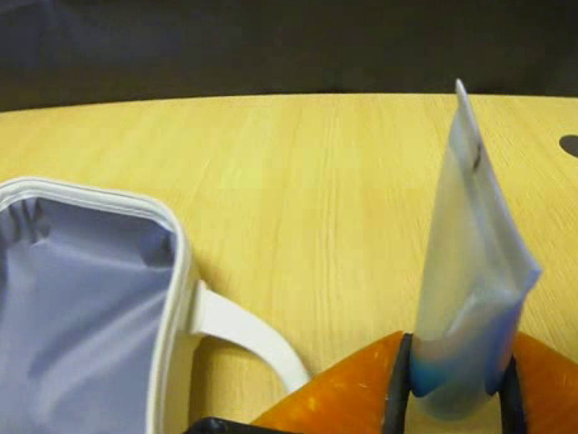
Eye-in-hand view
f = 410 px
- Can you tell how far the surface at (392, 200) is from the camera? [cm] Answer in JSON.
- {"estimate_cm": 32.8}
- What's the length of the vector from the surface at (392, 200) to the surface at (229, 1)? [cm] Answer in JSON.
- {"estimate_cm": 31.0}
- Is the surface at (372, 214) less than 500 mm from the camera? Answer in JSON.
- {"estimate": true}
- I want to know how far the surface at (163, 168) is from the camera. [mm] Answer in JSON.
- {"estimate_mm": 393}
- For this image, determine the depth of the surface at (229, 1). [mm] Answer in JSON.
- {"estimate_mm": 396}
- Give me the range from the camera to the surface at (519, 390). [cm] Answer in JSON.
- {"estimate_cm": 9.1}
